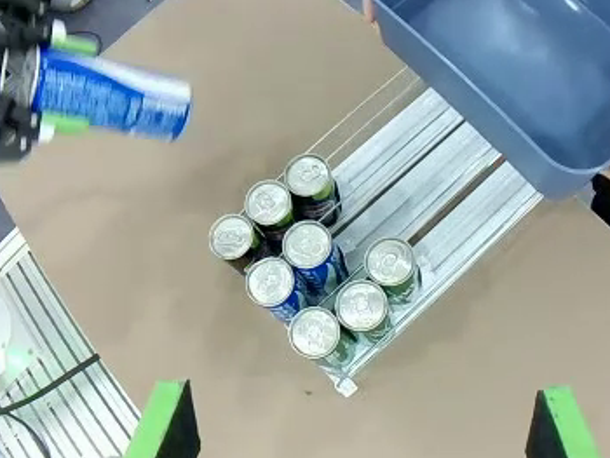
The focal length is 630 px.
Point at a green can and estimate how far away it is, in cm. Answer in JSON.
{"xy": [391, 260], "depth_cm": 62.5}
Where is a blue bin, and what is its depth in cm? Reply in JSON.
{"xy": [515, 16], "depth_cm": 62.0}
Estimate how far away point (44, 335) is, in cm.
94.7
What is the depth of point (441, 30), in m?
0.62
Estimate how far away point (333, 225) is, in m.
0.79
